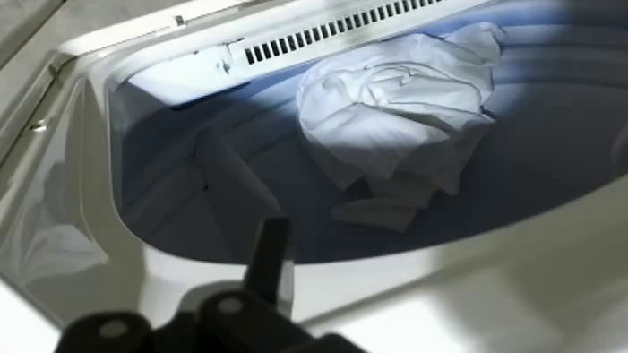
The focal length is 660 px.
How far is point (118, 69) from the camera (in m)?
0.621
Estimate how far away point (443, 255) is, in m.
0.336
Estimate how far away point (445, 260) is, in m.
0.333
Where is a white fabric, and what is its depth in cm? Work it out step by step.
Location: (398, 107)
Endpoints: (312, 156), (486, 112)
Size in the image = sqrt((486 - 312)^2 + (156 - 112)^2) = 179 px
True size: about 22.6 cm
Distance = focal length * true size / size in the image = 660 * 22.6 / 179 = 83.3 cm
